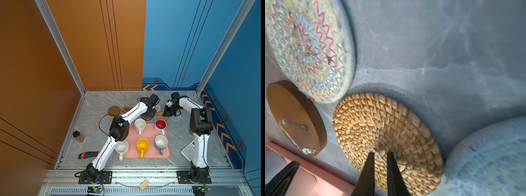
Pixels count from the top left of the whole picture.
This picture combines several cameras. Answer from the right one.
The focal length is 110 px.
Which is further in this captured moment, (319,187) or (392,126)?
(319,187)

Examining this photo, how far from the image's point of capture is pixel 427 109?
0.08 meters

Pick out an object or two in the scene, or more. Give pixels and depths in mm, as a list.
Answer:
- round tan rattan coaster [373, 118]: 87 mm

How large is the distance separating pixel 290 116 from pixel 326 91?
0.09 meters

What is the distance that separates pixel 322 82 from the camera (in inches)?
3.61

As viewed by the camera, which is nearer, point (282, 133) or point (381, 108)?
point (381, 108)

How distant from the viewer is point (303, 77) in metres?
0.10

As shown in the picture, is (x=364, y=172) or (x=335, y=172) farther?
(x=335, y=172)

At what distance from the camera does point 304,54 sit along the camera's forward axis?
0.09 metres

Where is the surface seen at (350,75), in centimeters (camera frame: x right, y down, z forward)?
(-3.5, -1.6, 8.0)

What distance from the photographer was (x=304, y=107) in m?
0.11

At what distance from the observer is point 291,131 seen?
0.484ft

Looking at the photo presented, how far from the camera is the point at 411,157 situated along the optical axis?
8.7cm

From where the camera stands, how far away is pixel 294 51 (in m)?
0.09

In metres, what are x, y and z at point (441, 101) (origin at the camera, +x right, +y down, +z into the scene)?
(0.028, 0.002, 0.071)

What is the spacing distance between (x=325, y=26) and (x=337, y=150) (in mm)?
135

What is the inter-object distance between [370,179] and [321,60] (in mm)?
88

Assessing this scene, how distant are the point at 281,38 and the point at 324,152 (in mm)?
144
